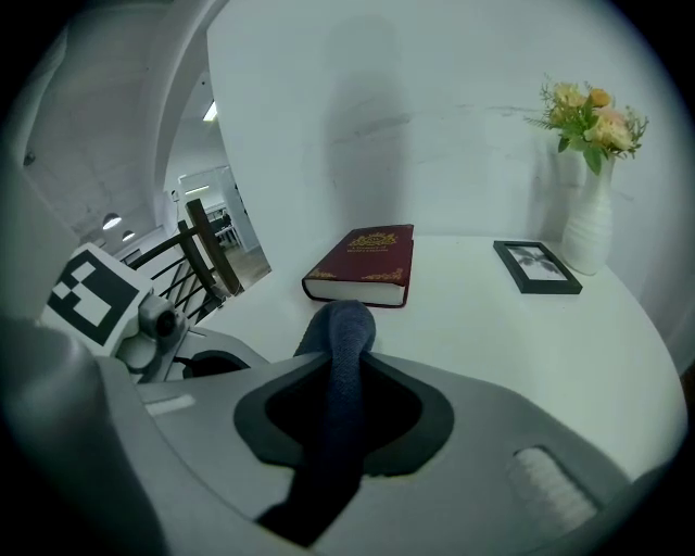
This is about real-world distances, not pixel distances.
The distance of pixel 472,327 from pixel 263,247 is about 34 inches.
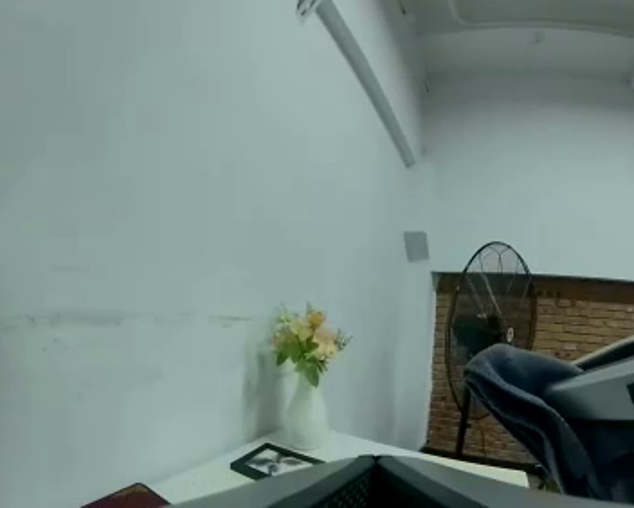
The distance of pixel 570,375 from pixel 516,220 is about 71 inches.
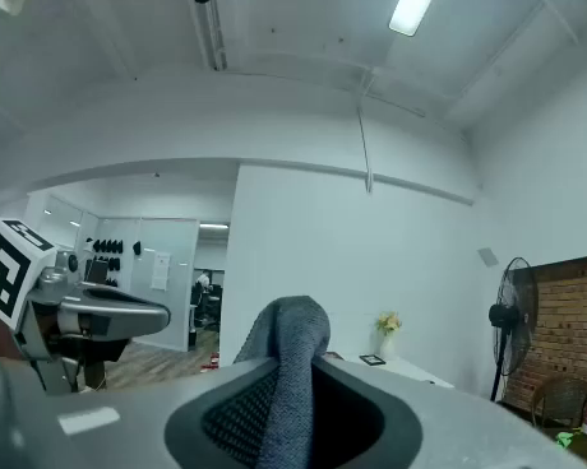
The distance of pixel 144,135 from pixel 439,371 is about 133 inches.
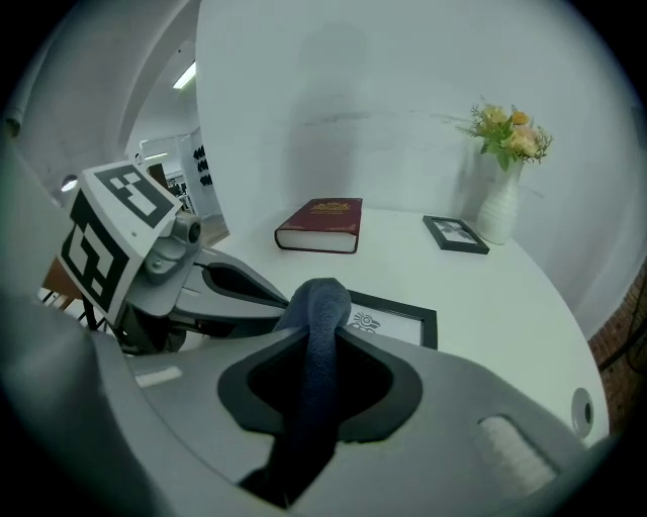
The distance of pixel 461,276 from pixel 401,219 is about 9 inches.
